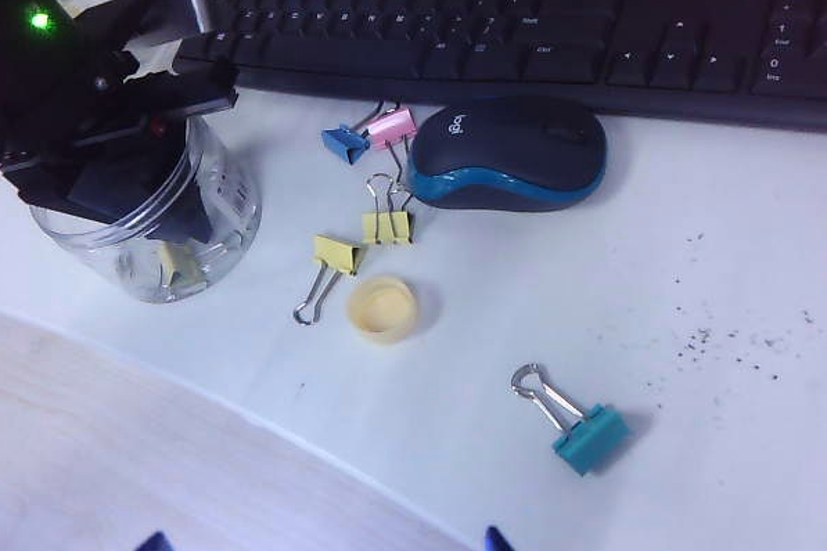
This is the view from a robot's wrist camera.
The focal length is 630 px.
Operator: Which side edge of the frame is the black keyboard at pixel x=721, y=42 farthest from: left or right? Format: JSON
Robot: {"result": "left"}
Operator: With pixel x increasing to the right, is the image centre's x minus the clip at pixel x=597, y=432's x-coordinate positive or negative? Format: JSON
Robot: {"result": "negative"}
